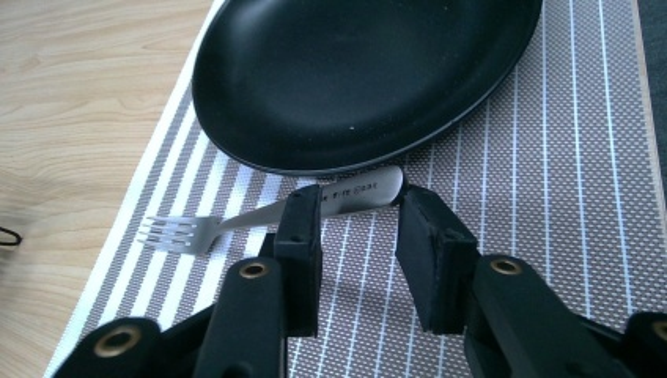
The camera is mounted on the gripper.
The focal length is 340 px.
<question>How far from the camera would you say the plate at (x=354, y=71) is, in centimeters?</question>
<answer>Approximately 21.0 cm</answer>
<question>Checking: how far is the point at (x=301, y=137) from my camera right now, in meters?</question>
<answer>Approximately 0.199 m</answer>
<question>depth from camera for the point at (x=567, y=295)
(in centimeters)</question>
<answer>Approximately 13.5 cm</answer>
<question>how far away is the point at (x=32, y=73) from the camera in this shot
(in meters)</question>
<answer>Approximately 0.391 m</answer>
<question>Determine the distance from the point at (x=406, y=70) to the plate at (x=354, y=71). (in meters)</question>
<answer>Approximately 0.032 m</answer>
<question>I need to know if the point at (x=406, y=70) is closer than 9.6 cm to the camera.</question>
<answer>No</answer>
